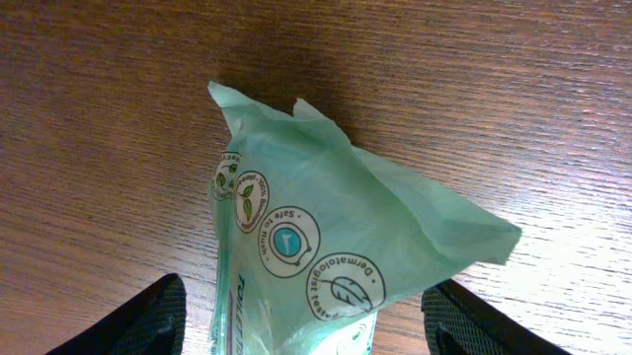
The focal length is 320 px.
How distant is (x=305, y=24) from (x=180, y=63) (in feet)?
0.13

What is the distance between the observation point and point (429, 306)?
0.09 m

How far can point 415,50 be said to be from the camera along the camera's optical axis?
9.0 cm

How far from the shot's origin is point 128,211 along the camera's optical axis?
0.13 meters

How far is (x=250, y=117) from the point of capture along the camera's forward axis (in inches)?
3.47

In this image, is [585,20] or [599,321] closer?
[585,20]

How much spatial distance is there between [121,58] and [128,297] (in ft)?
0.36

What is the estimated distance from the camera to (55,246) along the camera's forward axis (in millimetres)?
138

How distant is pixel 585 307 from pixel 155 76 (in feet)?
0.59

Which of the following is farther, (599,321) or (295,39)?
(599,321)

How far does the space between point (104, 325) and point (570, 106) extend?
12.8 cm

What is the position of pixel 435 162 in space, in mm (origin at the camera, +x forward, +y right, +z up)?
(104, 39, 5)

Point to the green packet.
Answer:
(316,227)

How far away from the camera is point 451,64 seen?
91 millimetres

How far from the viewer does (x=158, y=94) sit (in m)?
0.10

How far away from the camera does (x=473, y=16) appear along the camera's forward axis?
8.5cm

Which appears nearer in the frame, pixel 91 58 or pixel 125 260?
pixel 91 58

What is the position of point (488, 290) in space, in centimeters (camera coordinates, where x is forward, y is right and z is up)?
(12.5, 6.7, -4.4)
